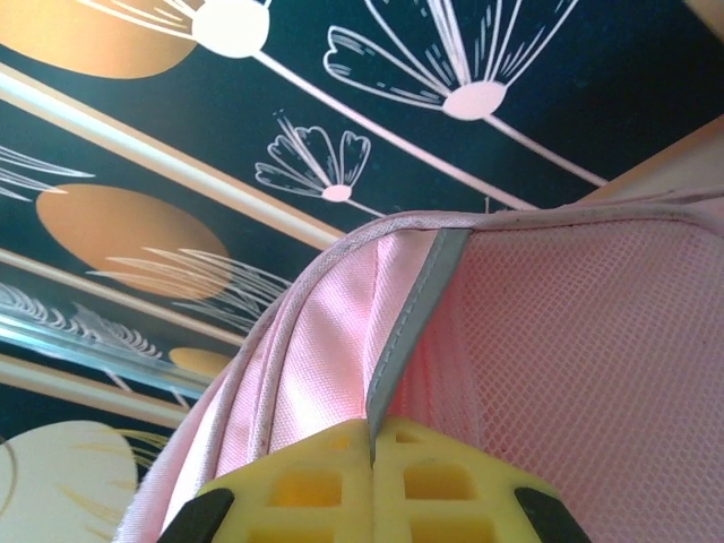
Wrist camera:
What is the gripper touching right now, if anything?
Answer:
The yellow fingers are closed on a grey strip attached to the pink fabric.
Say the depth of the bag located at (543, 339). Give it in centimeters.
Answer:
13.6cm
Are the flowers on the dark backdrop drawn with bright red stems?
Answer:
No, the stems on the flowers are pale, whitish pink.
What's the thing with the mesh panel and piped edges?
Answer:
It looks like a pink fabric bag.
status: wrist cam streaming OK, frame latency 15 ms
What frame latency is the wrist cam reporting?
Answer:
The reported frame latency is 15 ms.
